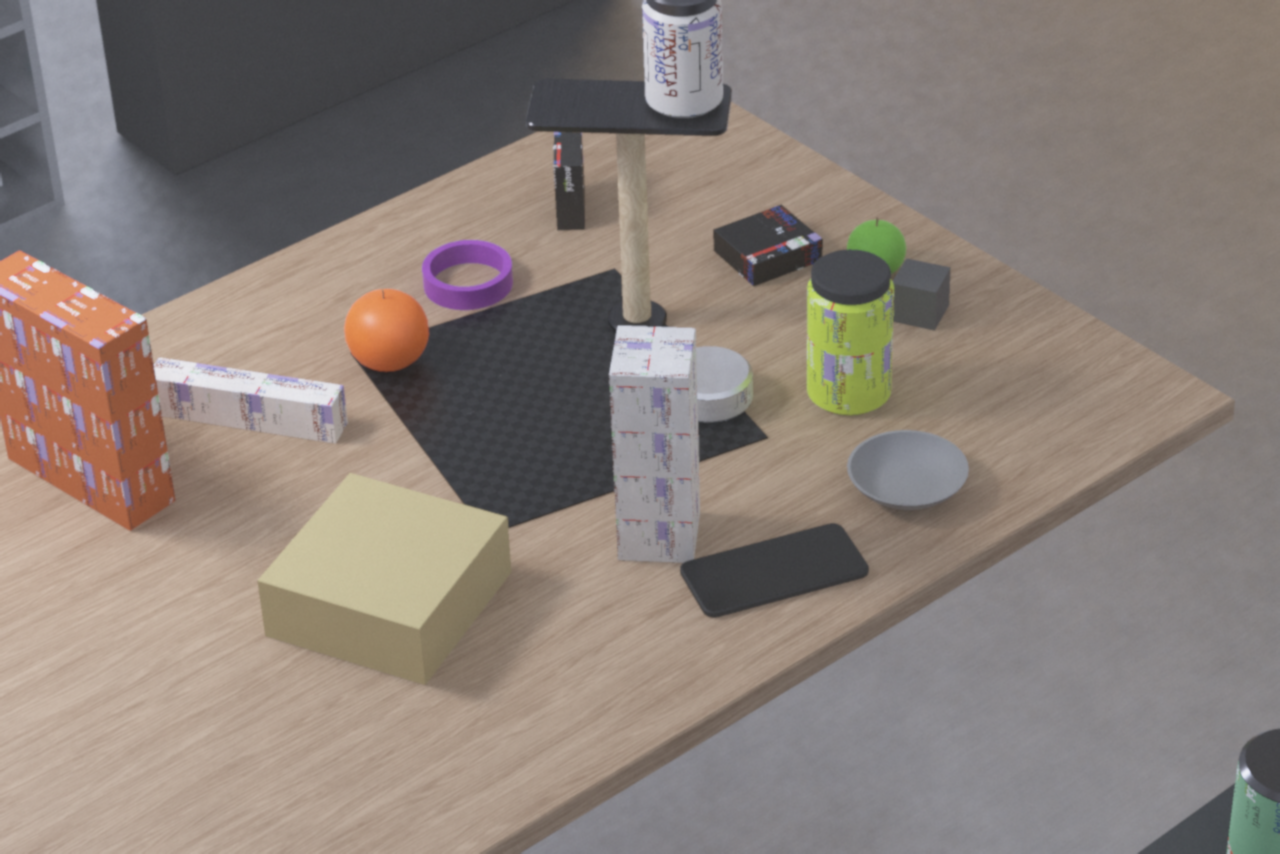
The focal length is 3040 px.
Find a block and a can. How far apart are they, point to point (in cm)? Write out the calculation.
Block: at (921, 294), depth ≈ 302.3 cm
Can: at (722, 384), depth ≈ 292.1 cm
Offset in the image plane ≈ 22.0 cm
Depth offset = 302.3 − 292.1 = 10.2 cm
Distance = √(offset in the image plane² + depth offset²) = √(22.0² + 10.2²) = 24.2 cm
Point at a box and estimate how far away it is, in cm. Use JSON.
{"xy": [569, 181], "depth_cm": 316.6}
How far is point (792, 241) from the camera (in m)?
3.125
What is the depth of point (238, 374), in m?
2.943
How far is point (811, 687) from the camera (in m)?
3.613
